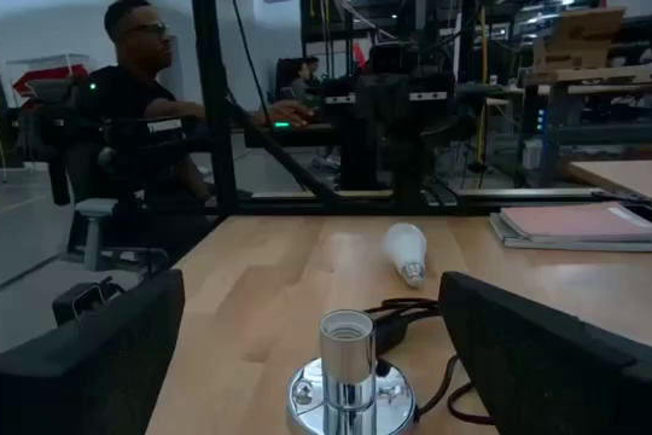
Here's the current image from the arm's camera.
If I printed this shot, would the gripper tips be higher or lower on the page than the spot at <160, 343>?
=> The gripper tips are higher in the shot.
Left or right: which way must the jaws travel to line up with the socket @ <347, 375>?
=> Looks like right.
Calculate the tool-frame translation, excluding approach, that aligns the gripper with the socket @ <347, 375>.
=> The gripper should go 3.9 cm to the right and 13.7 cm down.
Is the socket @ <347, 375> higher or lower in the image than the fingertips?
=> The socket @ <347, 375> is lower in the image.
